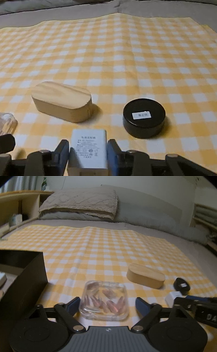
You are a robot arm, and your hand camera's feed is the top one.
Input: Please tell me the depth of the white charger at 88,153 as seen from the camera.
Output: 5.2 inches
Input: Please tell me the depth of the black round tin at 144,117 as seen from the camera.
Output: 7.9 inches
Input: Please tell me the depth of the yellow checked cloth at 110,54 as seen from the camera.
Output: 14.2 inches
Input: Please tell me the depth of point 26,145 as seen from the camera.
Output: 7.6 inches
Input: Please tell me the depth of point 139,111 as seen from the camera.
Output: 8.2 inches
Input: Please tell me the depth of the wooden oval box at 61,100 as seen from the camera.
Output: 8.6 inches
